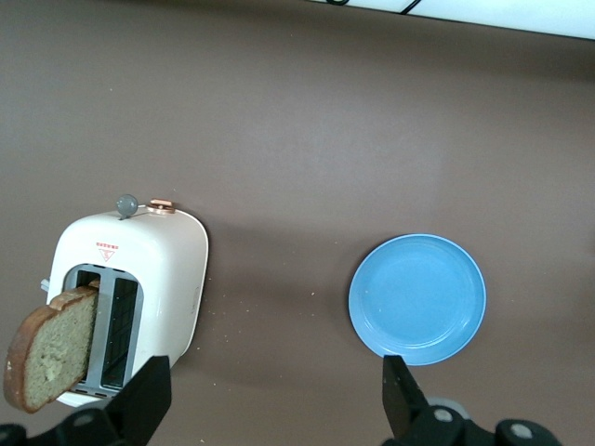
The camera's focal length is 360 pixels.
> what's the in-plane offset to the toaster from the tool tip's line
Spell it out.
left: six inches / up: one inch
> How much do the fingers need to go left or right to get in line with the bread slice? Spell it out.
left: nine inches
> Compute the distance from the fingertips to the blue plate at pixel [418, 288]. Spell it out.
sixteen inches
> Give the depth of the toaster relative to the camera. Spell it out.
fifteen inches
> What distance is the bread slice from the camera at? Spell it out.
thirteen inches
